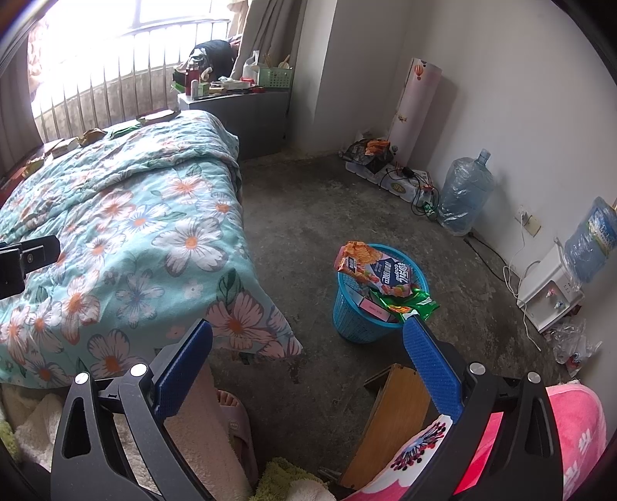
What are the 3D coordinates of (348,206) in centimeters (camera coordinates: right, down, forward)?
(21.1, -23.6, 113.5)

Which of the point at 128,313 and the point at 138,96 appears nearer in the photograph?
the point at 128,313

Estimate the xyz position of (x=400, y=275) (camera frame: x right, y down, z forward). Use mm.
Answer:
(249, 55, 590)

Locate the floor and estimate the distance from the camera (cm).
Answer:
(331, 208), 110.4 cm

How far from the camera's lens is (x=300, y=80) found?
117.4 centimetres

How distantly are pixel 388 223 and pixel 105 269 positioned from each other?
1.12 m

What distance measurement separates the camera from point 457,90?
94.2 centimetres

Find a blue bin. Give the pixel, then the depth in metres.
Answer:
[370, 305], 0.514 metres

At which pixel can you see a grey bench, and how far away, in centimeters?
(247, 116), 110.9 centimeters

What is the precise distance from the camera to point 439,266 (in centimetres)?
96.0

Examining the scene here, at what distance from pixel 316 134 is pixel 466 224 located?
40.98 inches

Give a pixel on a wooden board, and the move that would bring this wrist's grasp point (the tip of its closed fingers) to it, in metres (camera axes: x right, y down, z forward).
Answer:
(393, 420), offset (0.188, 0.322, 0.266)

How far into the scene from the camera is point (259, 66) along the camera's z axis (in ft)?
3.30

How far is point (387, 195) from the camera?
1268 mm

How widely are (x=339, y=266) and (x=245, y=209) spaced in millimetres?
623

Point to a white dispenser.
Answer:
(547, 297)

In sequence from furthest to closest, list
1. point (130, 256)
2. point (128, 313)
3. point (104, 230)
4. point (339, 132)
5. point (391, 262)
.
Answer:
point (339, 132), point (391, 262), point (104, 230), point (130, 256), point (128, 313)

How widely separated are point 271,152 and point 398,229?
0.91m

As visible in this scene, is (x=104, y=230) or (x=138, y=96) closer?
(x=104, y=230)

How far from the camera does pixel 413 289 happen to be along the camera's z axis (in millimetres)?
597

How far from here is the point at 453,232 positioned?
1152 mm

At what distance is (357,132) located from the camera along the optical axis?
1476 millimetres
